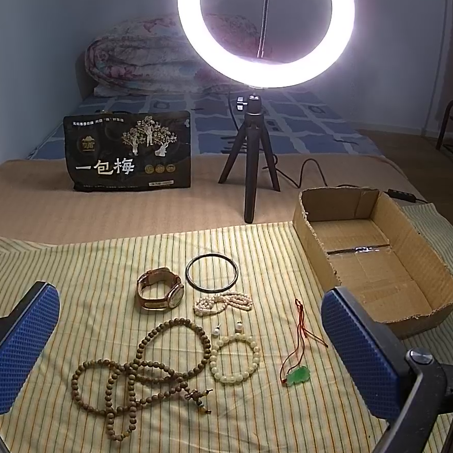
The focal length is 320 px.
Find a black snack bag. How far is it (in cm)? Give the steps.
Position in the image: (128, 150)
Endpoints: (64, 152), (191, 150)
Size in the image = √((191 − 64)² + (152 − 150)²) = 127 px
Physical size ≈ 23.4 cm
Depth = focal length × physical size ÷ size in the image = 320 × 23.4 ÷ 127 = 59.0 cm
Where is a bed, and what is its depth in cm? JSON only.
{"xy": [136, 207], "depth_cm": 55.0}
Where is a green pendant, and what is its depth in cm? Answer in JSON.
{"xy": [300, 377], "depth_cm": 27.9}
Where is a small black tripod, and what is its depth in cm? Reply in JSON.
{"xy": [251, 161], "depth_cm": 50.4}
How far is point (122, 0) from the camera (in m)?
1.25
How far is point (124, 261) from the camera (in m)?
0.43
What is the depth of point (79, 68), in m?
1.16
